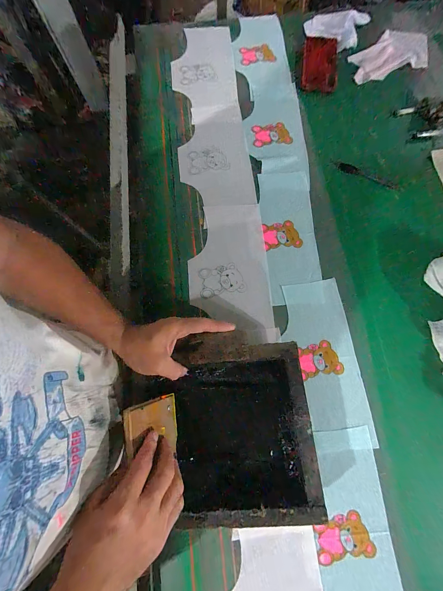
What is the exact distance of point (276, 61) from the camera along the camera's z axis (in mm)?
626

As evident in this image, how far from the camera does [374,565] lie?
36.5 centimetres

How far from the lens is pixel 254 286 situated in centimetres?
47.5

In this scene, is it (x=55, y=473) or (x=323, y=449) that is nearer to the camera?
(x=55, y=473)

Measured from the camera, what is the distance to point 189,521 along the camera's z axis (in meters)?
0.34

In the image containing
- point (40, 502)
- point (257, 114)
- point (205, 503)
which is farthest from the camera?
point (257, 114)

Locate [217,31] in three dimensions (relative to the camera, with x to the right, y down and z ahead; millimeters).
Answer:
(-11, -663, 627)

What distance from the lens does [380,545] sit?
0.37 m

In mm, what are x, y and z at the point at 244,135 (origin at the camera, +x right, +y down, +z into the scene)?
(53, -363, 566)

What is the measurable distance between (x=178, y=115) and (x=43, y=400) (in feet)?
1.97

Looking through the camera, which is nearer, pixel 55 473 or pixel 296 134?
pixel 55 473

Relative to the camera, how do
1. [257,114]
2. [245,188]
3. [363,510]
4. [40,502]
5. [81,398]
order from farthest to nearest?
[257,114] > [245,188] > [363,510] > [81,398] > [40,502]

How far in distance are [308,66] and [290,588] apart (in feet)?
3.38

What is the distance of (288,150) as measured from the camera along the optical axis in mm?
555

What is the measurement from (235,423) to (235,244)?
12.62 inches

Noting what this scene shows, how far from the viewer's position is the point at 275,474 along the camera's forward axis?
35.7 centimetres

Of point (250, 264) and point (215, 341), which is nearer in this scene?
point (215, 341)

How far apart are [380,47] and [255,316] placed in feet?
2.52

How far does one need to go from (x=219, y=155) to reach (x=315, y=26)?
0.46 meters

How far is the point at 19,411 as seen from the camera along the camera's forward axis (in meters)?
0.23

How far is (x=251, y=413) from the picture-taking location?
0.40 meters

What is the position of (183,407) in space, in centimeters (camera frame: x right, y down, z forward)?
(-6.3, 18.3, 40.7)
